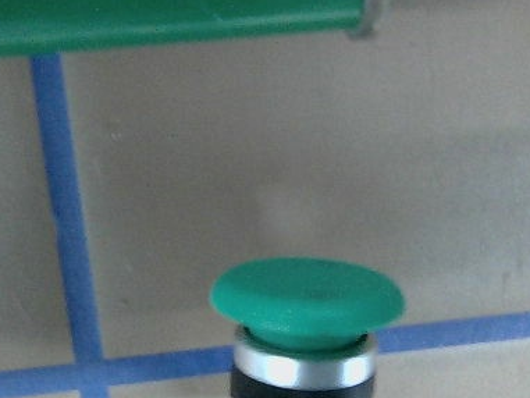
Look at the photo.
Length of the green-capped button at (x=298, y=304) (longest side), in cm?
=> about 4.3 centimetres
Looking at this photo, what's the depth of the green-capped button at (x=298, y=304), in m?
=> about 0.129 metres
